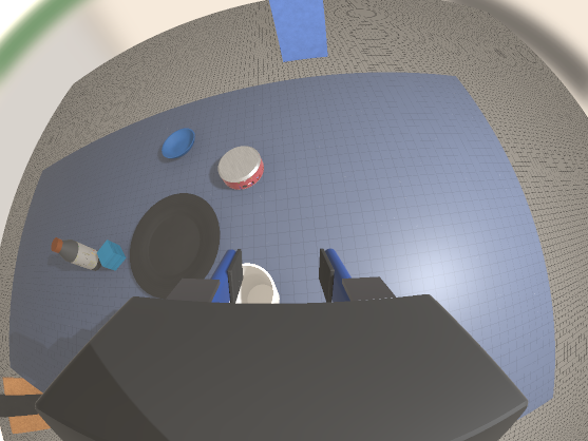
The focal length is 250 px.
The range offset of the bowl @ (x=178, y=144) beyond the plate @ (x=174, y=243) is 4.1 inches.
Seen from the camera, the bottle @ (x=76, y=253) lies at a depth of 14.6 inches.
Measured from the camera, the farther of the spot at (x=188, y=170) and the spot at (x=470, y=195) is the spot at (x=188, y=170).
